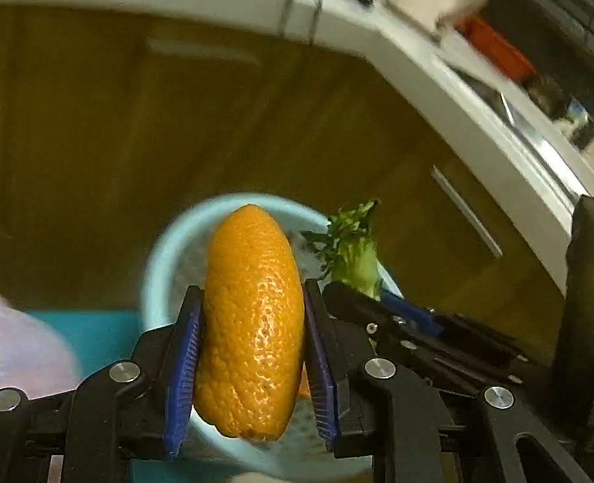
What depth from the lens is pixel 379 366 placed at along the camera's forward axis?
0.084 metres

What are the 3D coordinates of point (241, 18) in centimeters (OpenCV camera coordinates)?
(-5.2, -22.3, 35.0)

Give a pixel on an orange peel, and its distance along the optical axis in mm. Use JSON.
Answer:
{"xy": [251, 325], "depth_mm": 100}

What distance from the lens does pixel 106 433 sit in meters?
0.059

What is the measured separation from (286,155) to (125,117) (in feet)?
1.028

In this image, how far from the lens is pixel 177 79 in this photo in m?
0.392

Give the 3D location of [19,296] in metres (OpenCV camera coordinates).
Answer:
(-0.456, 0.105, 0.541)

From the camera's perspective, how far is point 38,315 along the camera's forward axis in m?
0.427

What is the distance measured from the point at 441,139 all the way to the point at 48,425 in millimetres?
504

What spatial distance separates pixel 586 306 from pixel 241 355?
0.380 ft

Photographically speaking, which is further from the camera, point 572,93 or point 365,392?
point 572,93

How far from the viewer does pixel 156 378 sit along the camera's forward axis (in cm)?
7.9

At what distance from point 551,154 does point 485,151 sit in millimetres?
464

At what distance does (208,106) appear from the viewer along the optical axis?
0.460 meters

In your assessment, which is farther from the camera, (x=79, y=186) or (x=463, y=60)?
(x=463, y=60)

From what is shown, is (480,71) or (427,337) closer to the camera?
(427,337)

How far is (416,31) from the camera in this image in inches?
27.01

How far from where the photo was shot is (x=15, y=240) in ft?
1.441
